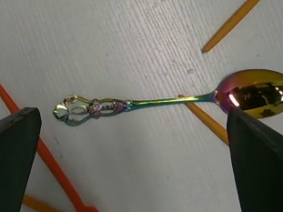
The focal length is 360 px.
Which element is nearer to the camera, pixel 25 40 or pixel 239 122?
pixel 239 122

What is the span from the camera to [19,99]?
0.302 metres

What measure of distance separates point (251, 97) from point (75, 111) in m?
0.148

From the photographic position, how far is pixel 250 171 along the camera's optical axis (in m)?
0.120

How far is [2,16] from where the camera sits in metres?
0.297

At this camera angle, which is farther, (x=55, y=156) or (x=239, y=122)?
(x=55, y=156)

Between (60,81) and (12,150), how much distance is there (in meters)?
0.186

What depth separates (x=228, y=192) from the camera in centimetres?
31.9

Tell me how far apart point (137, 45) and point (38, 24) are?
0.280 ft

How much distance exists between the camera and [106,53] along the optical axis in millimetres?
305

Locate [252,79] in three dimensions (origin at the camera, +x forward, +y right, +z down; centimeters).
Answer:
(29.5, 9.3, -2.2)

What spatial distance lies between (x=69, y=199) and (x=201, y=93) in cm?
14.5

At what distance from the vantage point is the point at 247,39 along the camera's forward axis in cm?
31.3

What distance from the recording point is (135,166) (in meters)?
0.312

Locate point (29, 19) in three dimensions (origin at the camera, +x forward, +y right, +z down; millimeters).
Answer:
(298, -95, -73)

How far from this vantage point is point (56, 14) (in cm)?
30.0

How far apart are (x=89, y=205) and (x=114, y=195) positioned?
0.075 ft

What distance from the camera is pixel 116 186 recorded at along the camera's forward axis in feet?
1.023

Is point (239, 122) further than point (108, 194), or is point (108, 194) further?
point (108, 194)

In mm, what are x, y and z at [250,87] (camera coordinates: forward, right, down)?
(295, 91, -16)

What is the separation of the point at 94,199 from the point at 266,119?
16.6 cm
